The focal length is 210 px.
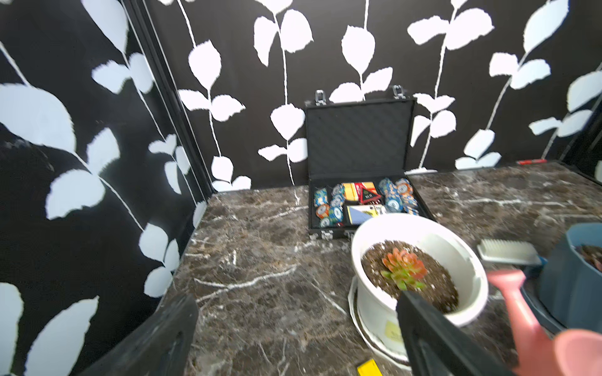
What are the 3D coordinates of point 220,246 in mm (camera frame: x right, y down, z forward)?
(-190, 151, 533)

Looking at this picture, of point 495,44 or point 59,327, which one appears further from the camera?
point 495,44

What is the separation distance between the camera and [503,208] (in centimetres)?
52.7

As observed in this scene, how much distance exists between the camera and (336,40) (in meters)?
0.505

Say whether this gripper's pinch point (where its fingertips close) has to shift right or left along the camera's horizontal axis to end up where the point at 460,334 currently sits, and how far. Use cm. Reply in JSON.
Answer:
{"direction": "right", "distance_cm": 5.2}

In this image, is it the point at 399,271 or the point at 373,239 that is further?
the point at 373,239

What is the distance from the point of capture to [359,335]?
35.0 centimetres

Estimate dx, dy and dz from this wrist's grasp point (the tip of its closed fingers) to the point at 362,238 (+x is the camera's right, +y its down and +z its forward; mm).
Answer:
(108, 34, 244)

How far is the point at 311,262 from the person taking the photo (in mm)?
468

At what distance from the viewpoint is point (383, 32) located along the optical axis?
1.615 feet

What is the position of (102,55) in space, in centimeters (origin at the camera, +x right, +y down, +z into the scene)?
(-36.7, -22.6, 40.1)

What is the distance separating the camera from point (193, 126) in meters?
0.621

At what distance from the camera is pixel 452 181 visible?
0.628 metres

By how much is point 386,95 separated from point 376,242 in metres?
0.392

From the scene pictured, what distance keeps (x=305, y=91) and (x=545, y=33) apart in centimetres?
57.6

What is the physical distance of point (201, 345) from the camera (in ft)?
1.204

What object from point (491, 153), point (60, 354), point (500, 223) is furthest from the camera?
point (491, 153)

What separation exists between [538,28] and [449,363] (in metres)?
0.774

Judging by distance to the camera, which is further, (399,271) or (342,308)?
(342,308)

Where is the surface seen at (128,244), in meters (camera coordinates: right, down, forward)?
(-0.332, 0.116, 0.418)

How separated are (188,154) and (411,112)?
0.645 m

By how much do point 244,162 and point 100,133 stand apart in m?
0.354

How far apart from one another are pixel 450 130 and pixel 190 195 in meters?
0.804

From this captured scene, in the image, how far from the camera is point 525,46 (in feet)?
1.674

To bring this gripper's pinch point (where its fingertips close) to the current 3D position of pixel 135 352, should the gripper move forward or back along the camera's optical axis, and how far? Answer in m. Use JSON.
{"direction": "back", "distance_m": 0.032}

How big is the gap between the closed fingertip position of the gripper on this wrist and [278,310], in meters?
0.350

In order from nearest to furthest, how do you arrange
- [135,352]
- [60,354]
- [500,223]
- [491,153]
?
[135,352] < [60,354] < [500,223] < [491,153]
